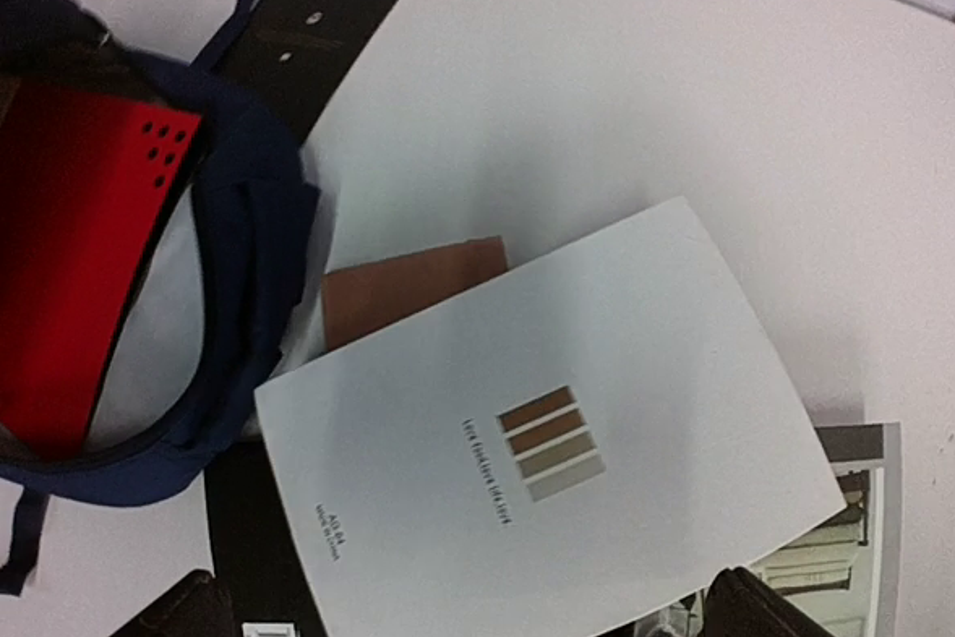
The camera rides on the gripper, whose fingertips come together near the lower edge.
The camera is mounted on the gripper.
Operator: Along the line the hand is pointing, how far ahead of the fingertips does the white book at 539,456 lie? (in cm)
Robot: around 11.0 cm
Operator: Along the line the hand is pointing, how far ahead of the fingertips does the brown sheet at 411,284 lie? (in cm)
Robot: around 22.2 cm
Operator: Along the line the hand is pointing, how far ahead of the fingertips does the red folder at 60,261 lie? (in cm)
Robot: around 21.6 cm
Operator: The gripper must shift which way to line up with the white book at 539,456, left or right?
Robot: right
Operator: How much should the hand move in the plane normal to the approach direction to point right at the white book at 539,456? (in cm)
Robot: right: 2.2 cm, down: 5.5 cm
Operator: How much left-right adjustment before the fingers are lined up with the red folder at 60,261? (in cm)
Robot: left: 26.9 cm
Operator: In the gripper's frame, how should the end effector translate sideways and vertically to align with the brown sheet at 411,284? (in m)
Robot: left: 0.038 m, down: 0.027 m
